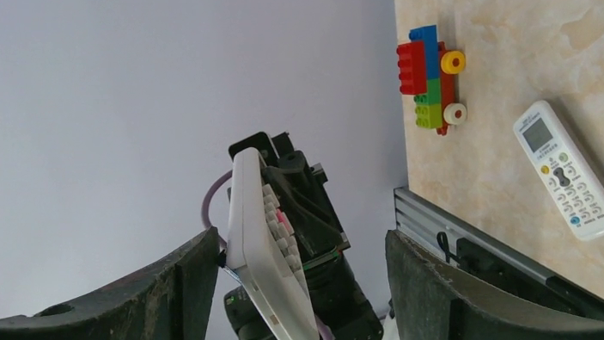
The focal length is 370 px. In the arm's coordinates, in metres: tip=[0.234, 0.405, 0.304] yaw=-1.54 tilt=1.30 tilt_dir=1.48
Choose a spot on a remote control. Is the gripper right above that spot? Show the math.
Remote control: at (594, 219)
Where the gripper would land: (303, 235)
Error right in the picture ≈ -0.044 m (as if seen from straight overhead; perspective puts the point's pixel right of the landing spot)
Error up in the picture ≈ -0.120 m (as if seen from straight overhead; perspective puts the point's pixel above the landing spot)
Picture right, in the arm's axes = (cos(yaw), sin(yaw)) = (cos(-1.54), sin(-1.54)) = (0.031, -1.000)
Picture up, in the arm's axes = (-sin(yaw), cos(yaw)) = (1.000, 0.031)
Move = error right × picture right + error up × picture up = -0.044 × (0.031, -1.000) + (-0.120) × (1.000, 0.031) = (-0.121, 0.040) m
New position = tip + move = (0.234, 0.405) + (-0.121, 0.040) = (0.113, 0.445) m
Length of the move = √((-0.121)² + 0.040²) = 0.127 m
Lined up (within 0.02 m)? 0.127 ≥ 0.02, so no
